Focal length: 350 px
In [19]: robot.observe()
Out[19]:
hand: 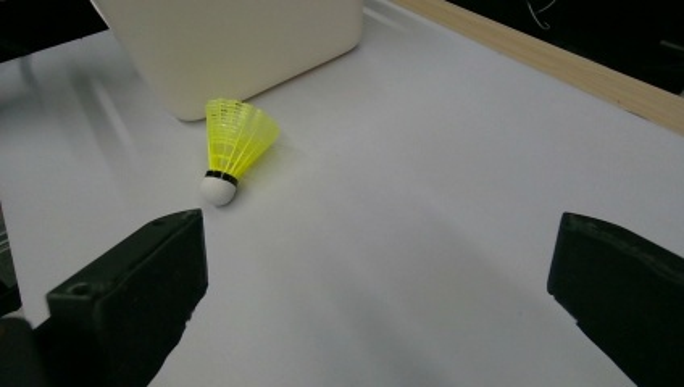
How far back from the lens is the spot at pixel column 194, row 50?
11.9 inches
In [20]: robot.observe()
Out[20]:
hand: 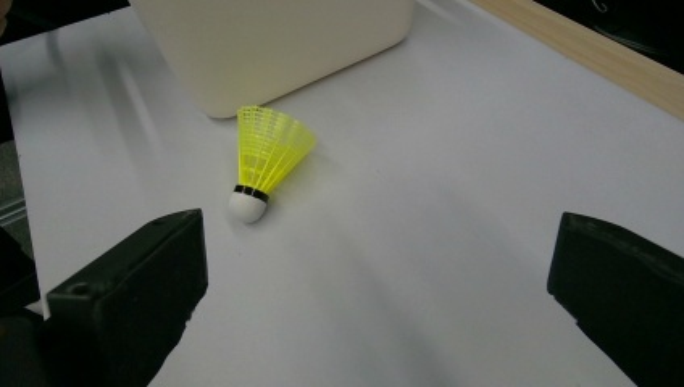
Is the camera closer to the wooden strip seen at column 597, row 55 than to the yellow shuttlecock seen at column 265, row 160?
Nope
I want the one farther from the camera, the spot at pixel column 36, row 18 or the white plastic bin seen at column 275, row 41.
The spot at pixel column 36, row 18
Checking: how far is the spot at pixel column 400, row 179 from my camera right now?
11.2 inches
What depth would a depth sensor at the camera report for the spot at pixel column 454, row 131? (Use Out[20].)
12.2 inches
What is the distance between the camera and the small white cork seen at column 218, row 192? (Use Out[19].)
10.9 inches
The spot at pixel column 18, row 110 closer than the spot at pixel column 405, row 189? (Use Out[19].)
Nope
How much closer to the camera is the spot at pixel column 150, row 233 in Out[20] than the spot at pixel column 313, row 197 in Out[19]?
8.8 inches
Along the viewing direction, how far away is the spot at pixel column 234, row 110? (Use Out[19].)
11.0 inches
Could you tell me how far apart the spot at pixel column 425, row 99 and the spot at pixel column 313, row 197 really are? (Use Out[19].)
6.5 inches
